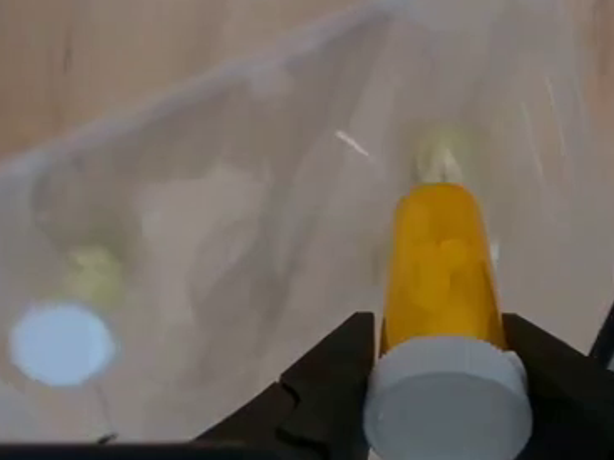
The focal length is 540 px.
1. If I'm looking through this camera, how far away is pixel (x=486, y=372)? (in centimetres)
7.3 cm.
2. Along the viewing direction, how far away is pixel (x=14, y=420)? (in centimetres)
24.4 cm.
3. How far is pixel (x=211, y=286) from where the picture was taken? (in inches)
9.7 in.
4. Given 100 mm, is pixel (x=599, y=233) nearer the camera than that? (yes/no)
No.
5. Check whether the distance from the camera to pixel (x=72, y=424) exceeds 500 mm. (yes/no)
No.
